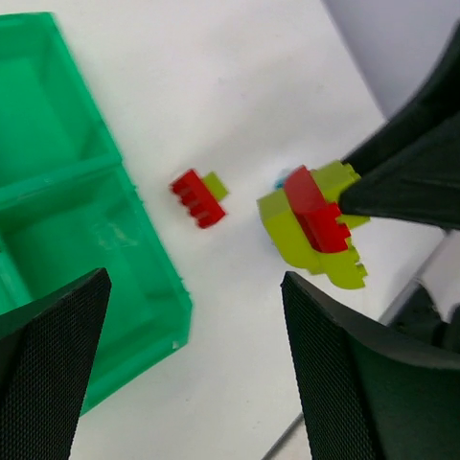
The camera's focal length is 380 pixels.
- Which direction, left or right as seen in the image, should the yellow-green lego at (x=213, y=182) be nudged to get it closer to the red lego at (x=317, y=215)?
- right
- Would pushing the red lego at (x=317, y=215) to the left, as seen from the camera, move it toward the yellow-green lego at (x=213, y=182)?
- yes
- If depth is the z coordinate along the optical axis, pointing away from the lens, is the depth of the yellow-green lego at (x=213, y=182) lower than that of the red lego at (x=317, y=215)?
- no
